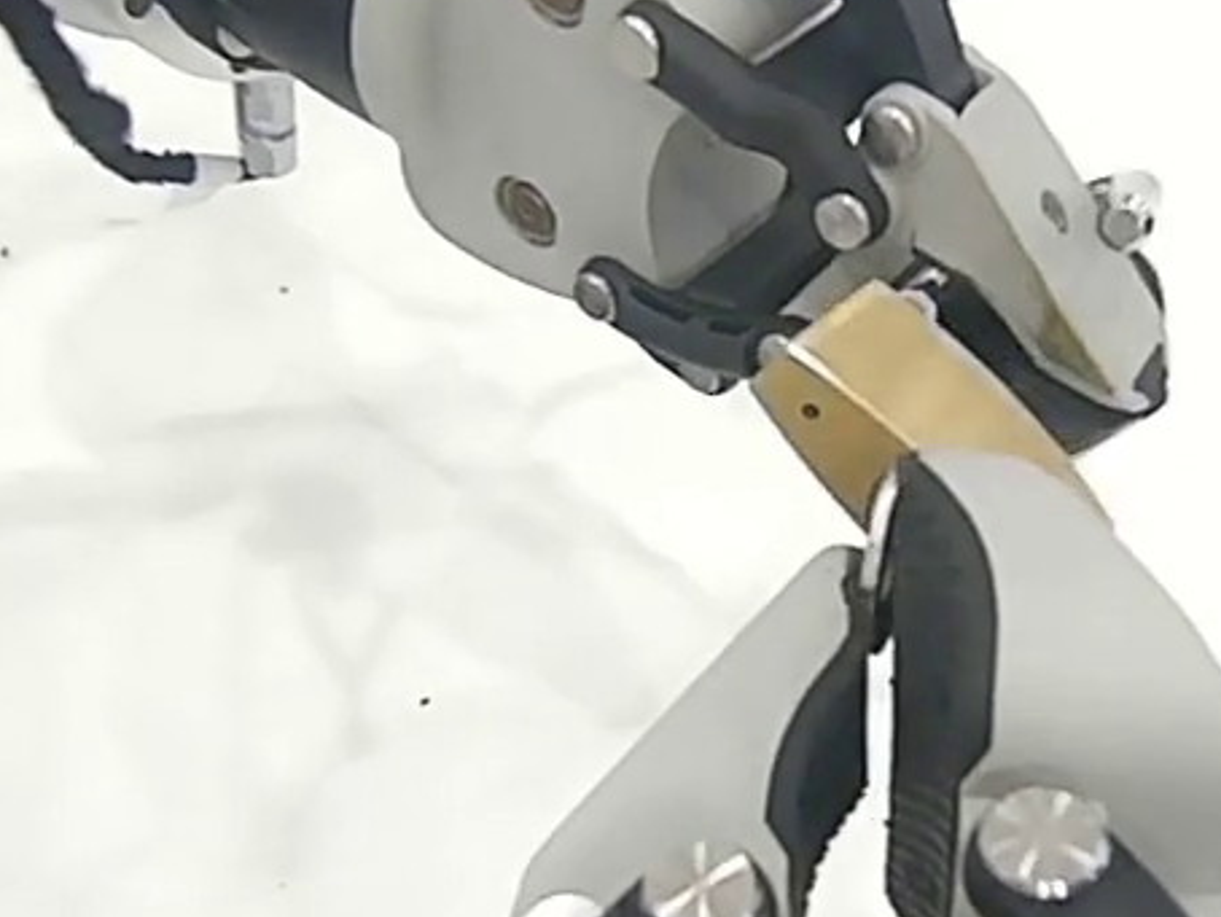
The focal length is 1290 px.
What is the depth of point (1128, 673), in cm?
9.8
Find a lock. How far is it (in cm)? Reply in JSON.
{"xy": [878, 399], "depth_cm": 15.5}
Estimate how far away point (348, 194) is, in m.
0.417
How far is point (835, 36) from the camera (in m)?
0.162
